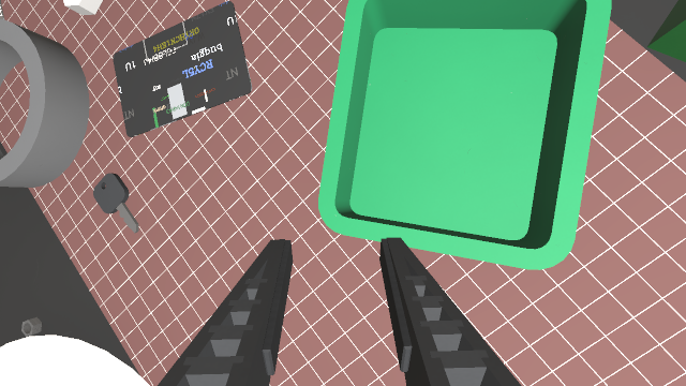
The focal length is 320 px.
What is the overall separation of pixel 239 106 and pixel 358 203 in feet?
0.28

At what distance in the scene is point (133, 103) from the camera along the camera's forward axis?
0.19m

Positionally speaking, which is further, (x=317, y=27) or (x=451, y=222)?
(x=317, y=27)

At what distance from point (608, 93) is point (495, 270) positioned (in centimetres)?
8.5

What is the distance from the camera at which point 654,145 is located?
12.5 cm

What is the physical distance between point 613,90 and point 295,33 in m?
0.14

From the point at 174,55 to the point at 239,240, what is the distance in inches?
4.47

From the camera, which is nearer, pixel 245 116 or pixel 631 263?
pixel 631 263

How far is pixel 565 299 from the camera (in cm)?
13.2

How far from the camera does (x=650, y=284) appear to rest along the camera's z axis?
0.12 metres

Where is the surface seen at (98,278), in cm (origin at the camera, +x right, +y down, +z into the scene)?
(-14.9, 5.2, 19.6)

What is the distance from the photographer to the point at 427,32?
0.15 m

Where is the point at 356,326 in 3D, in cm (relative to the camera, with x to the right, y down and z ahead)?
(0.6, 6.4, 15.4)

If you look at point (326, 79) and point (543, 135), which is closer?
point (543, 135)

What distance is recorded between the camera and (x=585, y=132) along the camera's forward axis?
10.7cm

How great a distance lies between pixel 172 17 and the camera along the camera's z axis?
0.19 m

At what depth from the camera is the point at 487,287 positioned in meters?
0.14
